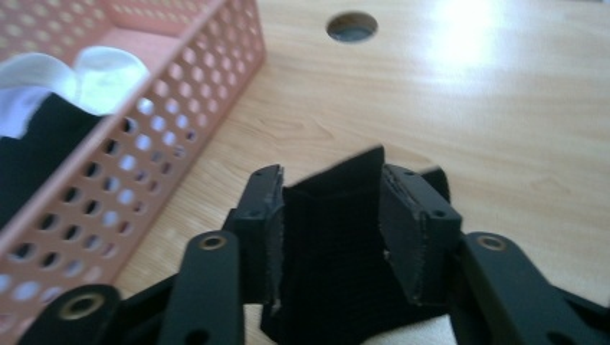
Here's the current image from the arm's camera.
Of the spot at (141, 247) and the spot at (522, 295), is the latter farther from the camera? no
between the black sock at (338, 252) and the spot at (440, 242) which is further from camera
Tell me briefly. Looks like the black sock at (338, 252).
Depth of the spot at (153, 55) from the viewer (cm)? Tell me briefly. Estimated at 31.2 centimeters.
